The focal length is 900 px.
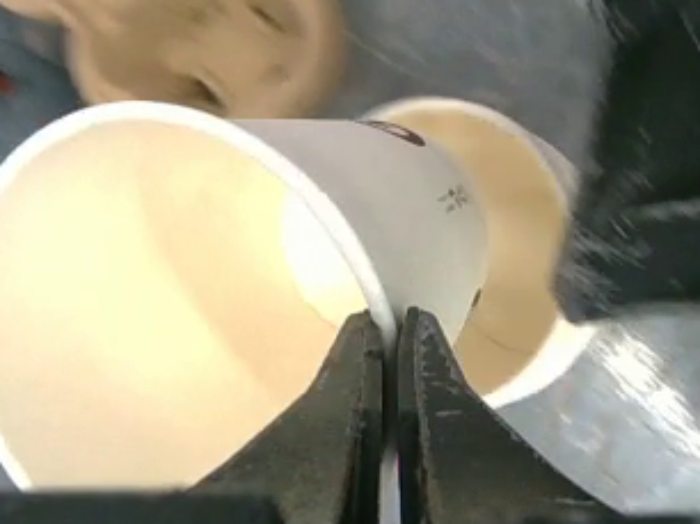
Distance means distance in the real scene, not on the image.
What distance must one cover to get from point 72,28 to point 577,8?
219 mm

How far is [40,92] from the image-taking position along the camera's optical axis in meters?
0.425

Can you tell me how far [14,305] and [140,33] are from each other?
255 mm

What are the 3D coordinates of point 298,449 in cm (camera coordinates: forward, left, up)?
(9.0, 0.5, -1.8)

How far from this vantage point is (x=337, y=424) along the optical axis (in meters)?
0.096

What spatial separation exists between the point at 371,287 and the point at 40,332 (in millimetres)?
74

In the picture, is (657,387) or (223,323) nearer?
(223,323)

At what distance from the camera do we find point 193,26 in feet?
1.348

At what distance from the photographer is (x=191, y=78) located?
419 mm

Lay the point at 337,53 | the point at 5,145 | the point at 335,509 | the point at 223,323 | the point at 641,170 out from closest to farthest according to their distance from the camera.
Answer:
the point at 335,509 → the point at 641,170 → the point at 223,323 → the point at 337,53 → the point at 5,145

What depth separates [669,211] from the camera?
0.178 m

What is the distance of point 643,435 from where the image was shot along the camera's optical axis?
373mm

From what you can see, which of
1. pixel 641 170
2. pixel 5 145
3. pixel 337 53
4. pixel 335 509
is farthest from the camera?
pixel 5 145

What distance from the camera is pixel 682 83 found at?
16.1 cm

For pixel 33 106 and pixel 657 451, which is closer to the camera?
pixel 657 451

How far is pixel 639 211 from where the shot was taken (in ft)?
0.598

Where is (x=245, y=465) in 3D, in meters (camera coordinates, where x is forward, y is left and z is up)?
(0.087, 0.010, -0.019)

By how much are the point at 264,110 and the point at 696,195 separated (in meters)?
0.220

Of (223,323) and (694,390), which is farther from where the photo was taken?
(694,390)

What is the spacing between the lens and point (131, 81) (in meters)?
0.396

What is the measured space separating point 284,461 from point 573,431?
319 millimetres

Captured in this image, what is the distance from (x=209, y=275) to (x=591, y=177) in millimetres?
87

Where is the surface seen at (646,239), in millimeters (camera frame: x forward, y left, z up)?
(185, -62, 5)
